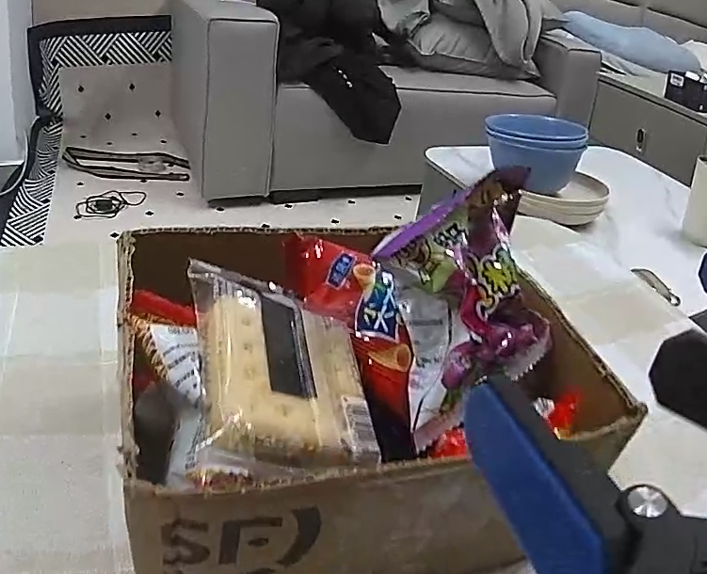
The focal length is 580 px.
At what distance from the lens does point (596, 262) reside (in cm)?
74.3

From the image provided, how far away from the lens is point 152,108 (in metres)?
2.591

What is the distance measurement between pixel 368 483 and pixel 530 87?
8.357ft

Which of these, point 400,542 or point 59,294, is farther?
point 59,294

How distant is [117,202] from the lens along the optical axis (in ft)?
6.083

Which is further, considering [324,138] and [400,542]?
[324,138]

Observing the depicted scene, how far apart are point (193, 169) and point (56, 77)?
0.958 m

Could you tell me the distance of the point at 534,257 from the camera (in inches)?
28.34

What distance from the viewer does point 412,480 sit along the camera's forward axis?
0.771 ft

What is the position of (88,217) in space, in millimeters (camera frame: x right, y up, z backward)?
(-850, 216, -1738)

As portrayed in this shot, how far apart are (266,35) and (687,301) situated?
1.395 metres

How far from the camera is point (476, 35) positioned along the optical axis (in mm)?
2427

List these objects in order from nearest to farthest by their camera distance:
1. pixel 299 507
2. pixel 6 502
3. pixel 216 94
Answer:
pixel 299 507 → pixel 6 502 → pixel 216 94

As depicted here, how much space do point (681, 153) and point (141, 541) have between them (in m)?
2.038

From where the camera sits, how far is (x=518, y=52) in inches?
95.84

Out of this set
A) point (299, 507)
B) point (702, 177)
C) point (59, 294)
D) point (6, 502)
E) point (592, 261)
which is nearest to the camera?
point (299, 507)

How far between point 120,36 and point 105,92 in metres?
0.284

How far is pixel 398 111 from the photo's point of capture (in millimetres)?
1907

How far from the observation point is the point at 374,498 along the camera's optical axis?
235mm

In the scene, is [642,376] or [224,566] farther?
[642,376]

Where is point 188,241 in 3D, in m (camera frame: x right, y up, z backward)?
(-0.115, 0.032, -0.396)

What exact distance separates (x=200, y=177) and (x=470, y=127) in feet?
3.488

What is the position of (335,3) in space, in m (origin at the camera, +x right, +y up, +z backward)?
(-0.031, 0.987, -1.879)
